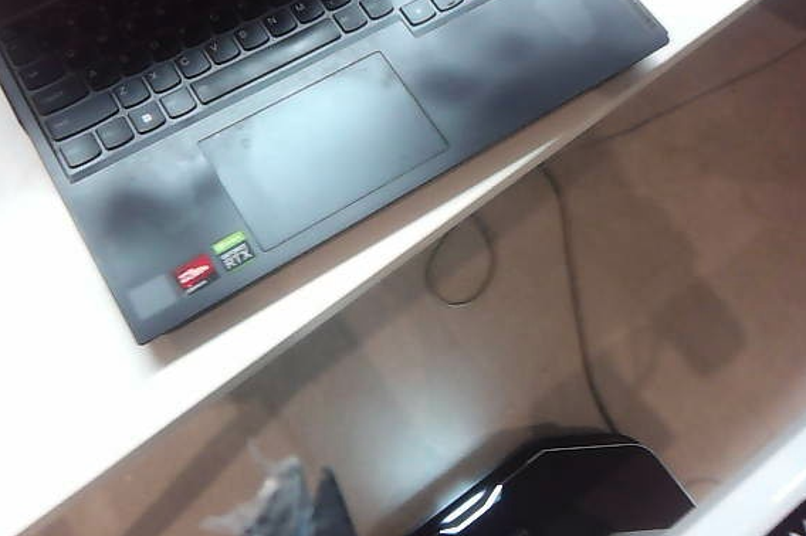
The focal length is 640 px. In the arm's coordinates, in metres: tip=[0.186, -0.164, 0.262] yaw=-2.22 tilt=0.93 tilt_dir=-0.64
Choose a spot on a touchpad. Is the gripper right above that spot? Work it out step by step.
Touchpad: pixel (334, 142)
Spot straight below the gripper: (345, 515)
Gap right in the image ≈ -0.014 m
Gap up in the image ≈ 0.191 m
Image right, in the arm's axes = (cos(yaw), sin(yaw)) = (cos(-2.22), sin(-2.22)) = (-0.605, -0.797)
Image up, in the arm's axes = (-sin(yaw), cos(yaw)) = (0.797, -0.605)
Move = gap right × image right + gap up × image up = -0.014 × (-0.605, -0.797) + 0.191 × (0.797, -0.605) = (0.161, -0.104) m
Goal = tip + move = (0.186, -0.164) + (0.161, -0.104) = (0.347, -0.268) m
Length of the move = √(0.161² + (-0.104)²) = 0.192 m
Lined up (within 0.02 m)? 0.192 ≥ 0.02, so no
